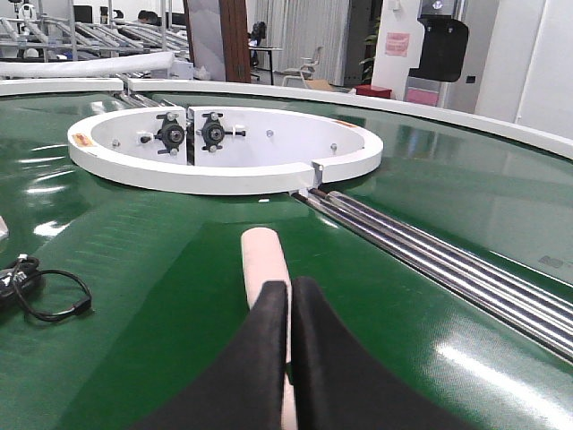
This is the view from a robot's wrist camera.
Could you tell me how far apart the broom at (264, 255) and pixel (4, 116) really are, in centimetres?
97.0
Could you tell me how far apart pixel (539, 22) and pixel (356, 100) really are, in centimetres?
243.7
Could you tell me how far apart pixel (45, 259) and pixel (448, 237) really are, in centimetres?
50.4
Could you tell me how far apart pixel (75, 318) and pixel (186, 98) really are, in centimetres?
124.3
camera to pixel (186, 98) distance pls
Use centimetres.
153.6
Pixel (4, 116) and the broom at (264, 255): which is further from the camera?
pixel (4, 116)
